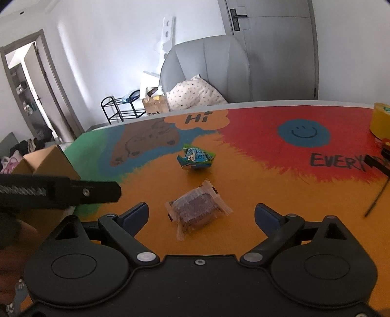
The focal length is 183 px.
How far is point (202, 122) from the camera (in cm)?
36.4
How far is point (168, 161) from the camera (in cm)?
28.9
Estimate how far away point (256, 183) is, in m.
0.213
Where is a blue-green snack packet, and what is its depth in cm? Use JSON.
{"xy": [196, 157], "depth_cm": 23.8}
